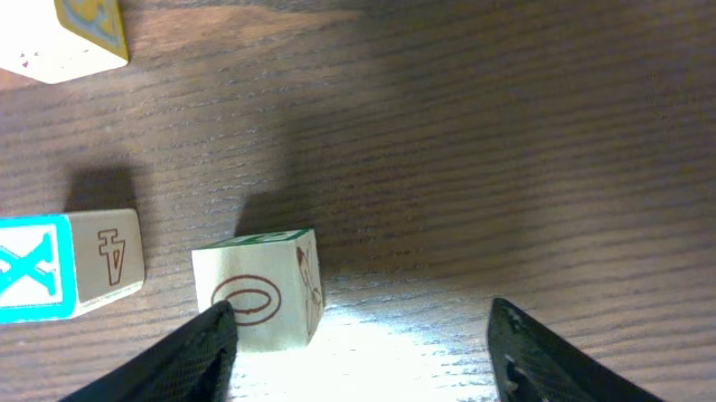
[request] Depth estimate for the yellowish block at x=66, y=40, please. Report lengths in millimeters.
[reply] 107 millimeters
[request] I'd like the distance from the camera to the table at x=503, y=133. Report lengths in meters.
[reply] 0.121 meters
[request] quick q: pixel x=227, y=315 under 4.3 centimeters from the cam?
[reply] No
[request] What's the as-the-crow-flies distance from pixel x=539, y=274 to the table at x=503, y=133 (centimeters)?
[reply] 4.9 centimeters
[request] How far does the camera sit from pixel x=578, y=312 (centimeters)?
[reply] 12.0 centimeters
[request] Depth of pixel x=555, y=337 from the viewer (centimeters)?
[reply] 7.5 centimeters
